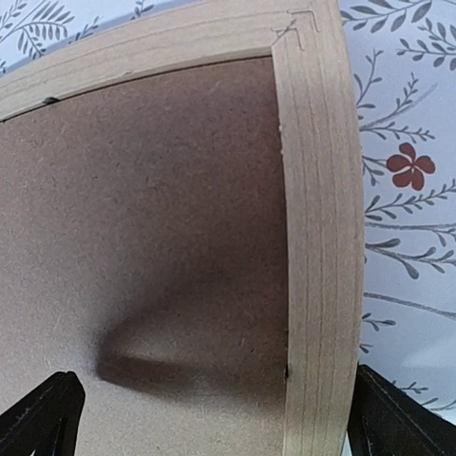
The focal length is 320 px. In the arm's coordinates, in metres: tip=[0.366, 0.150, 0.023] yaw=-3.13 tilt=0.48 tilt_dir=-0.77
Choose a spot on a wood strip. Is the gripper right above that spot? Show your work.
Wood strip: pixel (319, 125)
Going straight down, the gripper lands at: (213, 387)
Gap right in the picture ≈ 0.031 m
Gap up in the picture ≈ 0.079 m
Picture right, in the arm's axes = (cos(yaw), sin(yaw)) = (cos(-3.13), sin(-3.13)) = (-1.000, -0.012)
Picture up, in the arm's axes = (-sin(yaw), cos(yaw)) = (0.012, -1.000)
Move = gap right × picture right + gap up × picture up = 0.031 × (-1.000, -0.012) + 0.079 × (0.012, -1.000) = (-0.030, -0.079) m
Goal = tip + move = (0.366, 0.150) + (-0.030, -0.079) = (0.336, 0.071) m
Distance to move = √((-0.030)² + (-0.079)²) = 0.085 m
Lined up (within 0.02 m)? 0.085 ≥ 0.02, so no
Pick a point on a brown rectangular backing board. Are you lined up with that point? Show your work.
Brown rectangular backing board: pixel (97, 237)
Going straight down, the gripper lands at: (213, 387)
Gap right in the picture ≈ -0.038 m
Gap up in the picture ≈ 0.048 m
Picture right, in the arm's axes = (cos(yaw), sin(yaw)) = (cos(-3.13), sin(-3.13)) = (-1.000, -0.012)
Picture up, in the arm's axes = (-sin(yaw), cos(yaw)) = (0.012, -1.000)
Move = gap right × picture right + gap up × picture up = -0.038 × (-1.000, -0.012) + 0.048 × (0.012, -1.000) = (0.039, -0.048) m
Goal = tip + move = (0.366, 0.150) + (0.039, -0.048) = (0.405, 0.102) m
Distance to move = √(0.039² + (-0.048)²) = 0.062 m
Lined up (within 0.02 m)? 0.062 ≥ 0.02, so no
